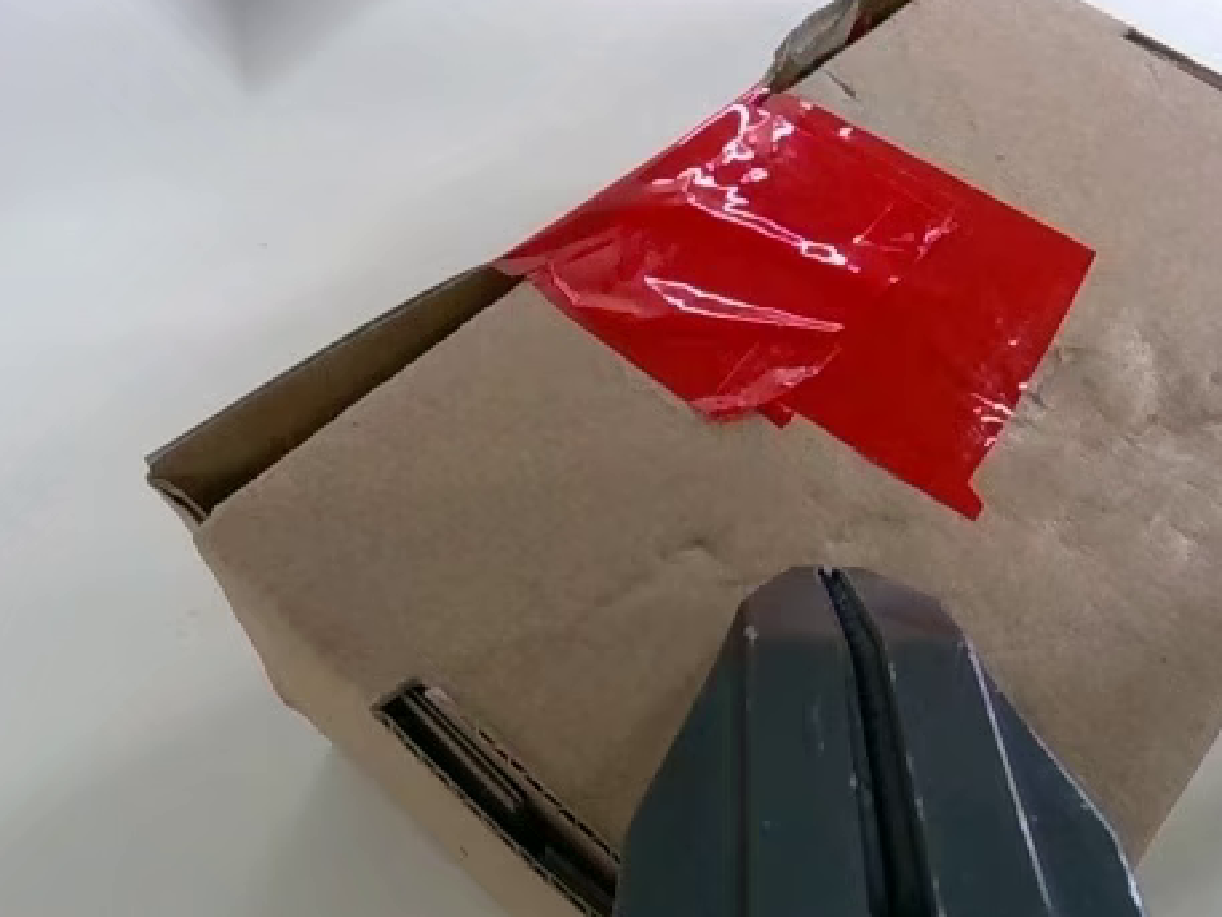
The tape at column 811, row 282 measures 5.6 cm across.
